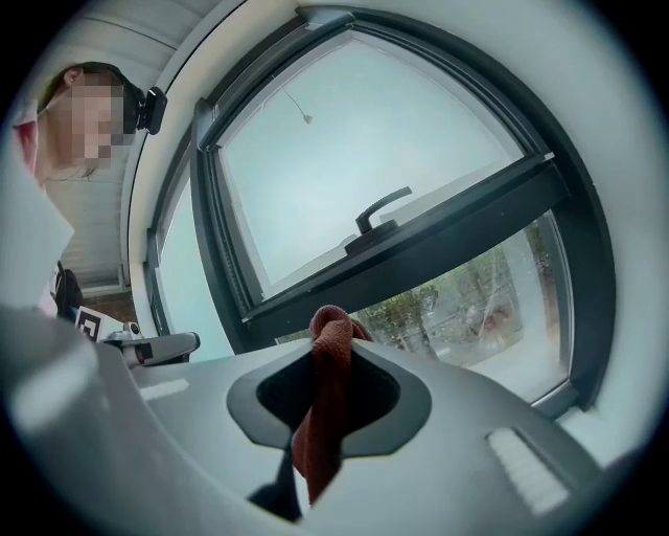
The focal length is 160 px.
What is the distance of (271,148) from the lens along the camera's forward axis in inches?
17.52

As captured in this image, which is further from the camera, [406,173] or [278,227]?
[278,227]

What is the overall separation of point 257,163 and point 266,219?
8.61 inches

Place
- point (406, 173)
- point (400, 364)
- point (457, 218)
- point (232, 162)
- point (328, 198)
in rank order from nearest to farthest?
point (400, 364) < point (457, 218) < point (406, 173) < point (328, 198) < point (232, 162)

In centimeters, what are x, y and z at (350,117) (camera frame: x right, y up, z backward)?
(4.6, 39.0, -33.5)

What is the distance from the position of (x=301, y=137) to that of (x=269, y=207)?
23.8 centimetres

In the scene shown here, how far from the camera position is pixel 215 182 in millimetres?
500

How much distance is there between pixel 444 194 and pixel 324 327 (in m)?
0.351

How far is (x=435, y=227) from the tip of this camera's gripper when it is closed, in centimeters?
24.0

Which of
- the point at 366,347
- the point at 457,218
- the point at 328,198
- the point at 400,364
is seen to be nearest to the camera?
the point at 400,364

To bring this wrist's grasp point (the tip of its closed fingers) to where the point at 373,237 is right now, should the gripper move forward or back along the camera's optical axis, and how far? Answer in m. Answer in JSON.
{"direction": "forward", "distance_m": 0.195}

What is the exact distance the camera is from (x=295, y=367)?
6.8 centimetres

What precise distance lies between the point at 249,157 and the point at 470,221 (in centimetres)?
69.7

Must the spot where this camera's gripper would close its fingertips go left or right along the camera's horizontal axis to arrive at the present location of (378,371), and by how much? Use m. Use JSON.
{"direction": "right", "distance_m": 0.029}

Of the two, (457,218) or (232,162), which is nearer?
(457,218)

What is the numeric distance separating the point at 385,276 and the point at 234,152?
0.758 m

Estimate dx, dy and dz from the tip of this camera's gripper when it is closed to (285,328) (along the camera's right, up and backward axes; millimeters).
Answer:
(-114, -113, -270)

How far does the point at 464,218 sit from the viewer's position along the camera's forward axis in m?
0.212

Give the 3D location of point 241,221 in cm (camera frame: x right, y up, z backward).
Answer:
(-33.1, 15.0, -51.7)

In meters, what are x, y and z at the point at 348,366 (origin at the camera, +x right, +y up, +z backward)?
(0.009, -0.060, -0.081)

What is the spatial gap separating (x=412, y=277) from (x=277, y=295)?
1.007 feet

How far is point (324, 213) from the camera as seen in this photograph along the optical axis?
0.385 metres

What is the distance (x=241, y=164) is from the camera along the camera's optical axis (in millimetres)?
510

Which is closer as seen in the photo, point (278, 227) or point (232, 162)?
point (278, 227)

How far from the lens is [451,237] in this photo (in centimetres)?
22.4

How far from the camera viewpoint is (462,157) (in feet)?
0.817

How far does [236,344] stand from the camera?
40.7cm
